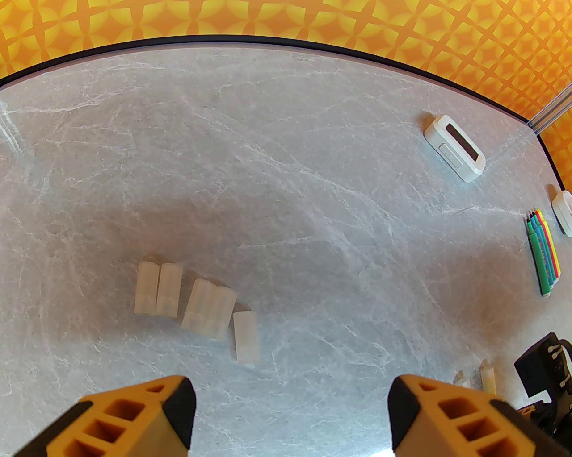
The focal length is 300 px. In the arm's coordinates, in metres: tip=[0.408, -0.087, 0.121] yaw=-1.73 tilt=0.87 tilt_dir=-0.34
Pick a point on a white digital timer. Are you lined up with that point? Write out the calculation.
White digital timer: pixel (447, 139)
Where the gripper would land if lowered straight down: (235, 365)
Offset right in the picture ≈ 0.231 m
Offset up in the picture ≈ 0.232 m
Picture right, in the arm's axes = (cos(yaw), sin(yaw)) = (cos(-1.73), sin(-1.73)) = (-0.159, -0.987)
Picture up, in the arm's axes = (-sin(yaw), cos(yaw)) = (0.987, -0.159)
Move = offset right · picture right + offset up · picture up = 0.231 · (-0.159, -0.987) + 0.232 · (0.987, -0.159) = (0.192, -0.265) m
Goal = tip + move = (0.408, -0.087) + (0.192, -0.265) = (0.600, -0.352) m
Length of the move = √(0.192² + (-0.265)²) = 0.327 m
Lined up (within 0.02 m)? 0.327 ≥ 0.02, so no
